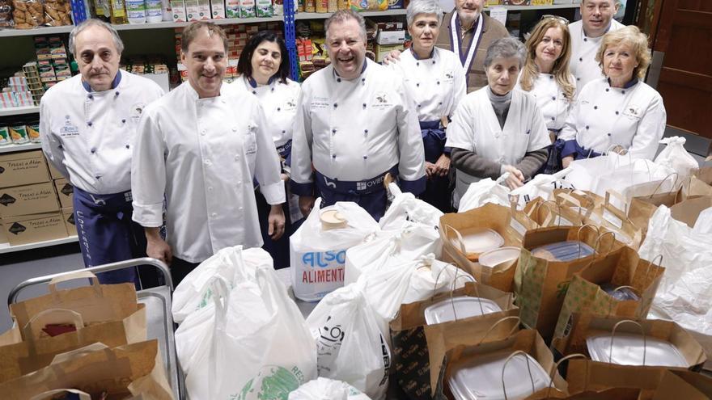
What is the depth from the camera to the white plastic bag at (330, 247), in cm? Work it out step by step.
Opposite edges: (354, 202), (294, 296)
True span across the line of sight ≈ 34.4 cm
Span in the image = √((354 - 294)² + (296 - 202)²) = 112 px
Focal length ≈ 510 px
Depth = focal length × true span / span in the image = 510 × 34.4 / 112 = 156.6 cm
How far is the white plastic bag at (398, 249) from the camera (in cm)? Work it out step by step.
Opposite edges: (344, 262), (439, 233)
True span across the line of sight ≈ 29.1 cm
Span in the image = √((439 - 344)² + (262 - 233)²) = 99 px
Depth = focal length × true span / span in the image = 510 × 29.1 / 99 = 149.9 cm
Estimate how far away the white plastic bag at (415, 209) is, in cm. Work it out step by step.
Opposite edges: (384, 214), (444, 214)
True span across the line of sight ≈ 19.8 cm
Span in the image = 444 - 384 = 60 px
Depth = focal length × true span / span in the image = 510 × 19.8 / 60 = 168.3 cm
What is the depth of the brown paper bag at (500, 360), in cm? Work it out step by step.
Opposite edges: (437, 381), (566, 381)
True span across the line of sight ≈ 28.8 cm
Span in the image = 566 - 437 = 129 px
Depth = focal length × true span / span in the image = 510 × 28.8 / 129 = 113.9 cm
